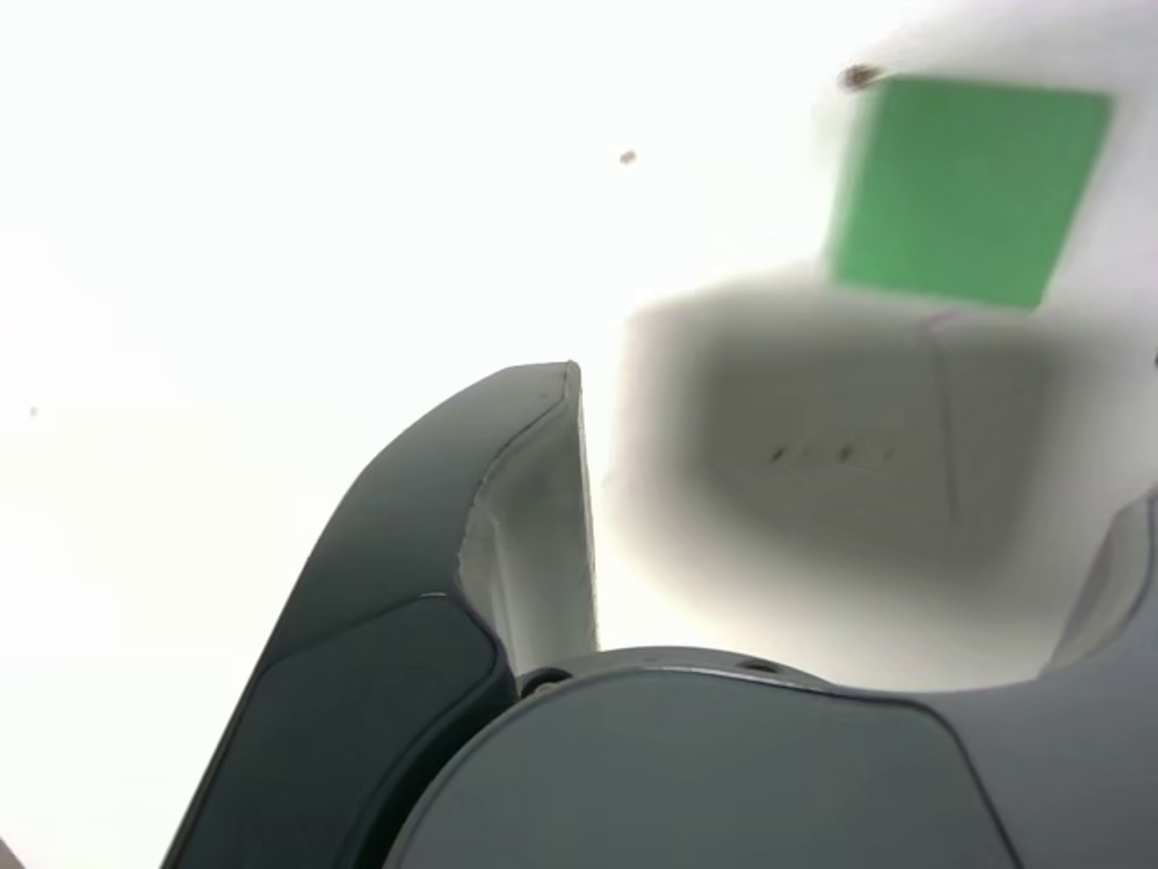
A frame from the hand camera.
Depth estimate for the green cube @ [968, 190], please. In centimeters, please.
13.6 cm
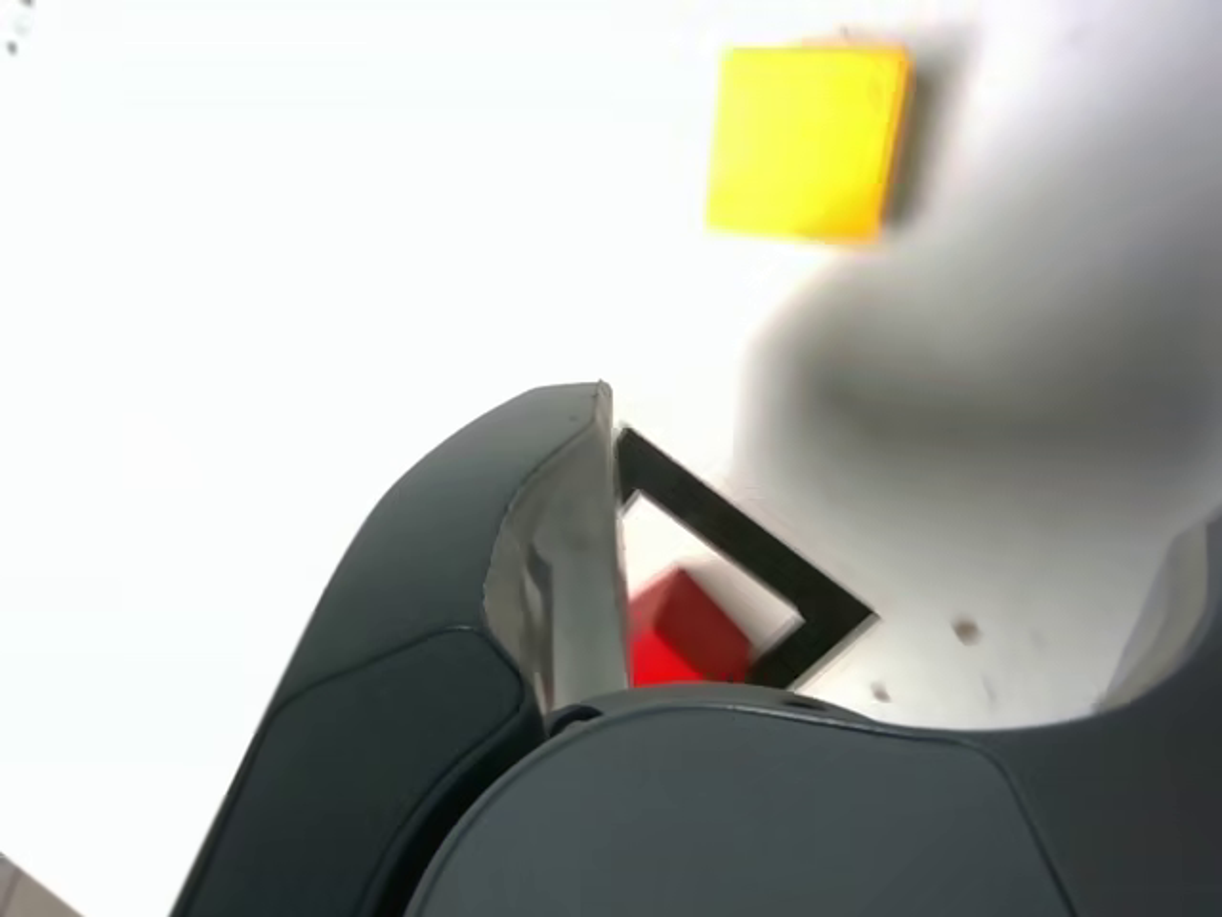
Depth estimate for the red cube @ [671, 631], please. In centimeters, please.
23.6 cm
